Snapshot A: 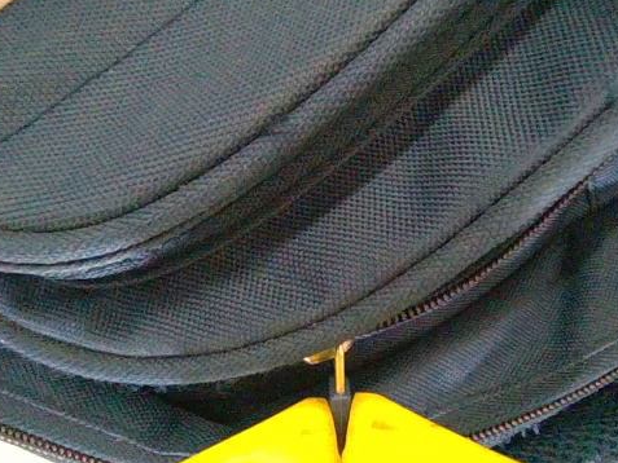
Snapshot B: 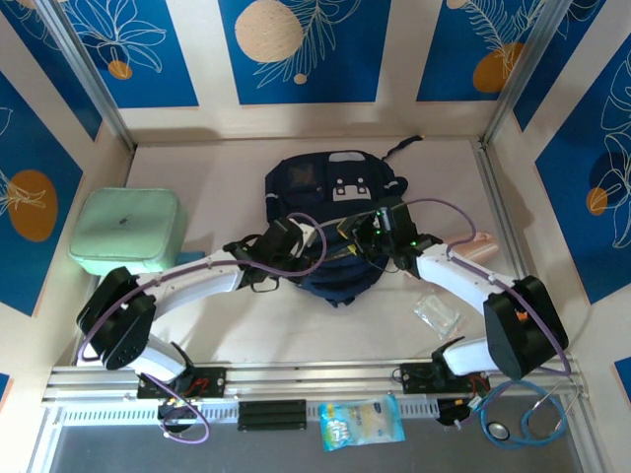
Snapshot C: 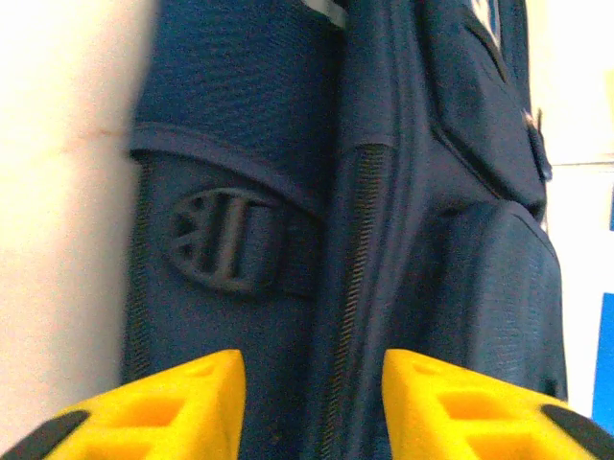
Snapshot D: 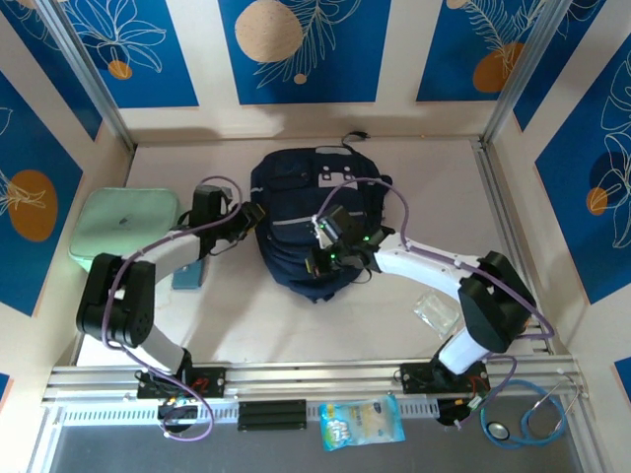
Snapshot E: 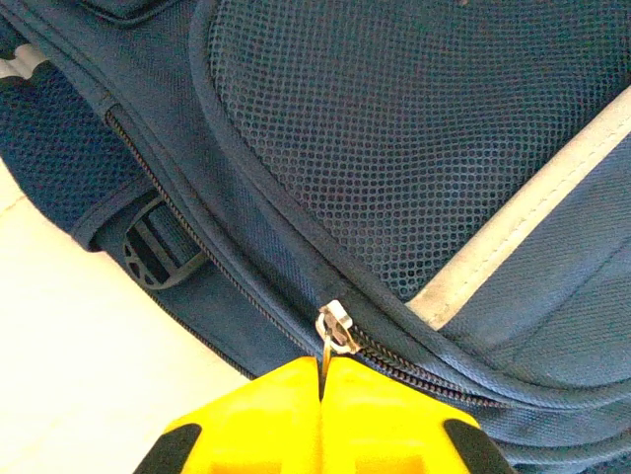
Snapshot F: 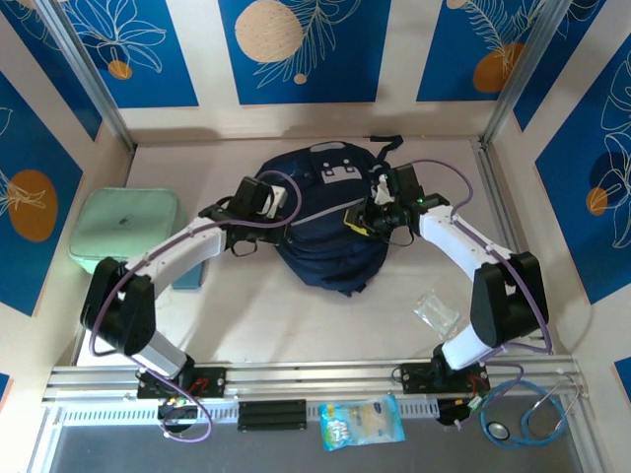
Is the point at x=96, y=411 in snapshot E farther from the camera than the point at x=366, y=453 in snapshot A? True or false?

True

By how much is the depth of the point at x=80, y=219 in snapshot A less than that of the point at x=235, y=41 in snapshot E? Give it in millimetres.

48

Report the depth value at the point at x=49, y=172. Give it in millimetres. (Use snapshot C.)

125

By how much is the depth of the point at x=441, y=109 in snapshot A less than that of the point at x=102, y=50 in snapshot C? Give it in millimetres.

44

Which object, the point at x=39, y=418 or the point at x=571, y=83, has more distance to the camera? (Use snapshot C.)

point at x=571, y=83

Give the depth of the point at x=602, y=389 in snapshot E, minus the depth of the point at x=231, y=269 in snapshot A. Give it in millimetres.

32

